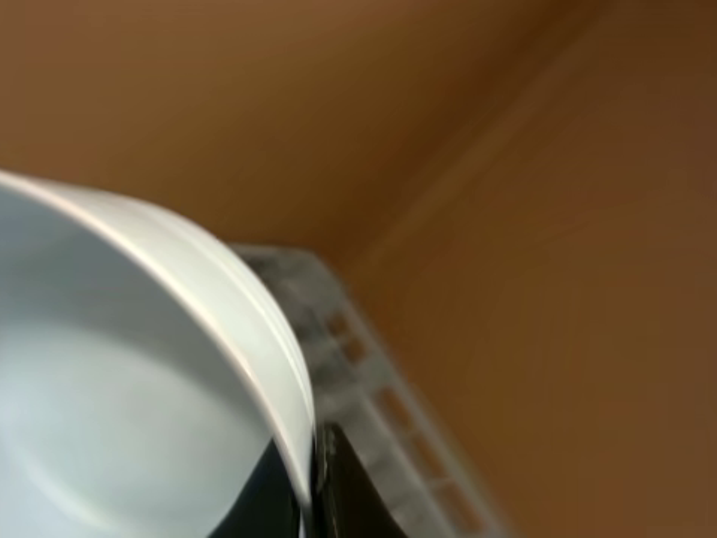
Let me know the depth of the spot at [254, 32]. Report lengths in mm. 293 mm
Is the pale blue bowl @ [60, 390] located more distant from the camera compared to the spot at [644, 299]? Nope
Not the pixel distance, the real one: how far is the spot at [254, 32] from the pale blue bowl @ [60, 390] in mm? 247 mm
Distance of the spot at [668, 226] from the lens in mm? 464 mm
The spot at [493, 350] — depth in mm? 537 mm
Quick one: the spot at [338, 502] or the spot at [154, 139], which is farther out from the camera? The spot at [154, 139]
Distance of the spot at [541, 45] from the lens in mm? 495 mm
